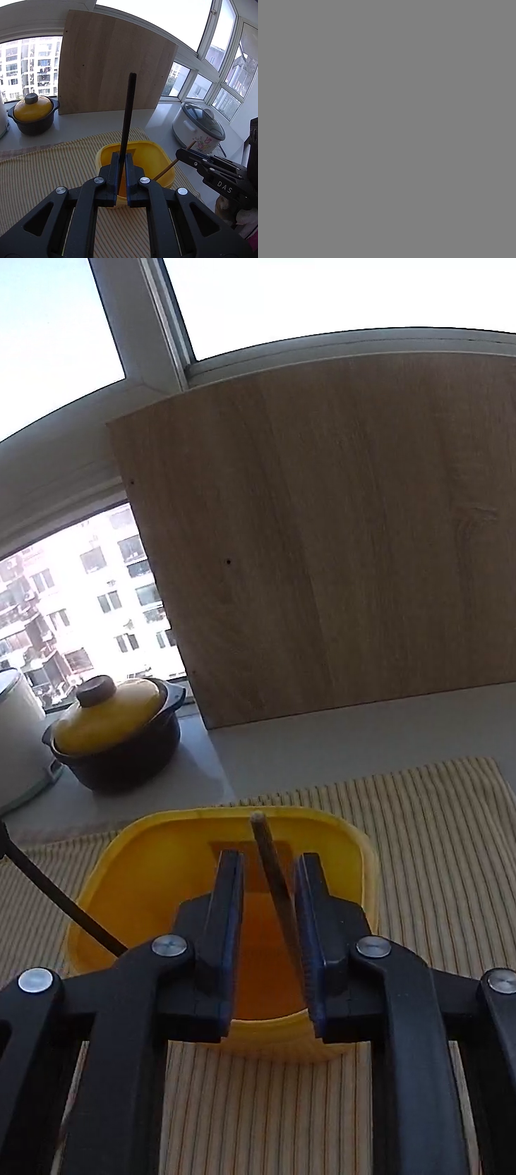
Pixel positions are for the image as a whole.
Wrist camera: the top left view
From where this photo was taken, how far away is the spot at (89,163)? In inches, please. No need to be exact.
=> 13 in
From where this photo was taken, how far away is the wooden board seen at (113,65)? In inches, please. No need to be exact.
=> 17 in
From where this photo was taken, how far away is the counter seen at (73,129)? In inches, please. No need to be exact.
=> 16 in
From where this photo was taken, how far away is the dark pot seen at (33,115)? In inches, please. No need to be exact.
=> 11 in
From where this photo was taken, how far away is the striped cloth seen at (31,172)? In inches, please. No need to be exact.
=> 9 in
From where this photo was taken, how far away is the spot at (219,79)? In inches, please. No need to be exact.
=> 46 in
